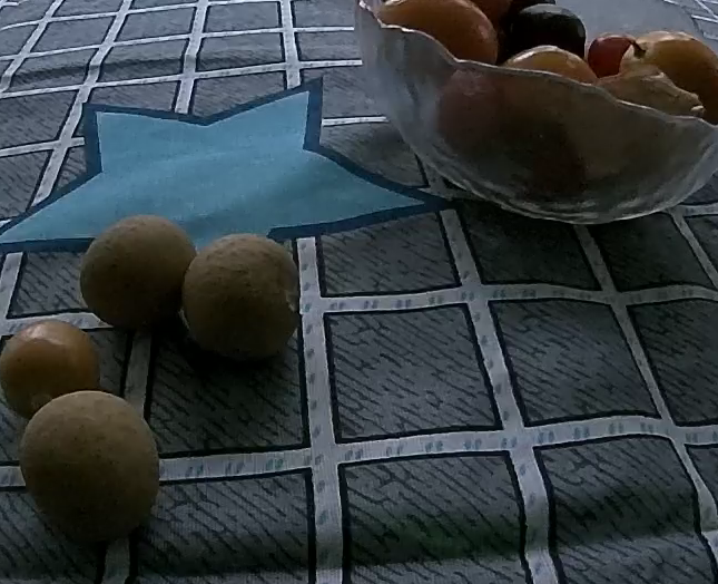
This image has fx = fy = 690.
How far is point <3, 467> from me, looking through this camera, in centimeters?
Roughly 12.4 centimeters.
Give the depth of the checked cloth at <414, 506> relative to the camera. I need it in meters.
It's about 0.125 meters away.
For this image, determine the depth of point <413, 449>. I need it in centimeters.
Roughly 13.4 centimeters.
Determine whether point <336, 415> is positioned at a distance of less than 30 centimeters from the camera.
Yes.
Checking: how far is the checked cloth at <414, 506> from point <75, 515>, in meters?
Close to 0.063 meters.
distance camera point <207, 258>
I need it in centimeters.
About 14.0 centimeters from the camera.
